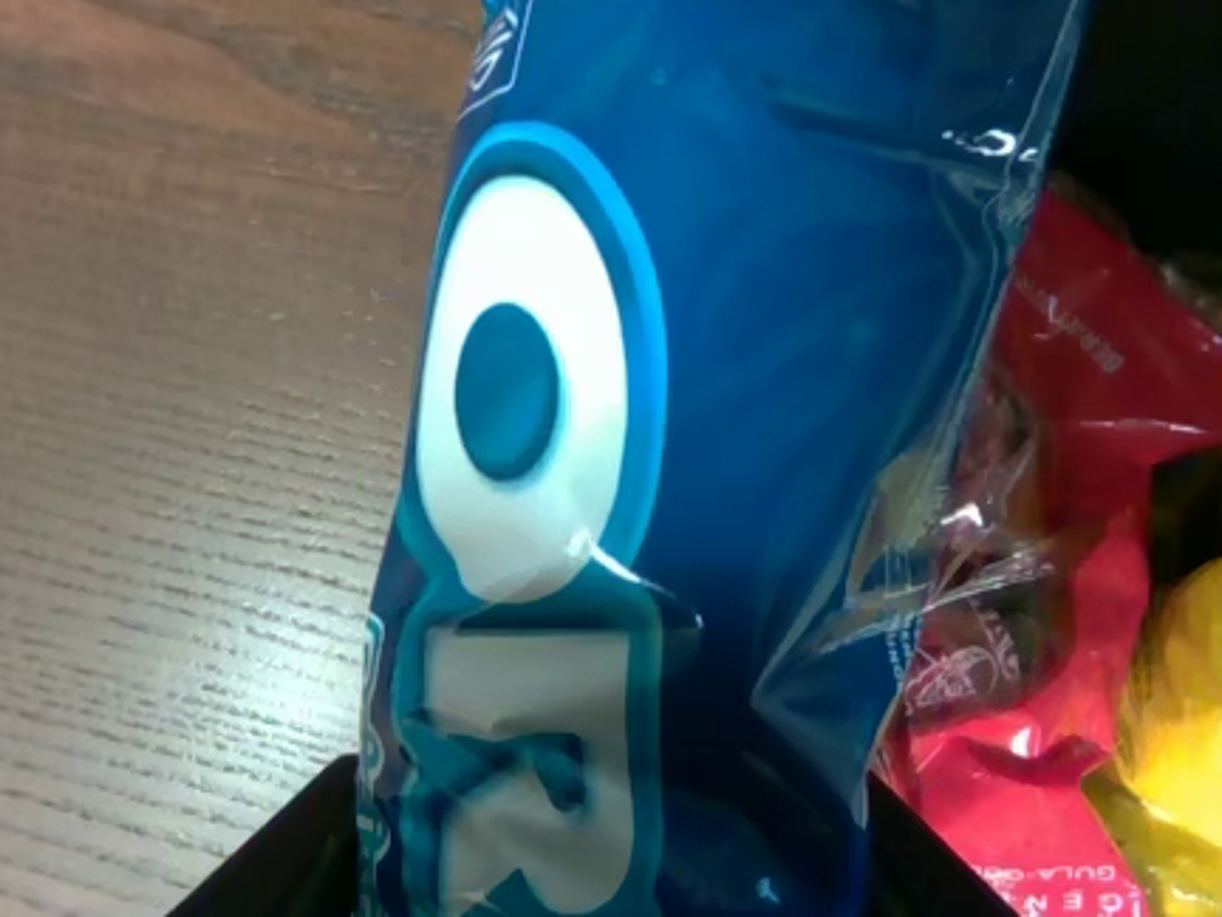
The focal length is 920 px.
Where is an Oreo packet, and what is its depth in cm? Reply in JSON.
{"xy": [742, 196], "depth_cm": 6.2}
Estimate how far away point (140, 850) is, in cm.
18.6
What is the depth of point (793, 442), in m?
0.063
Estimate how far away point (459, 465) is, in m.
0.068
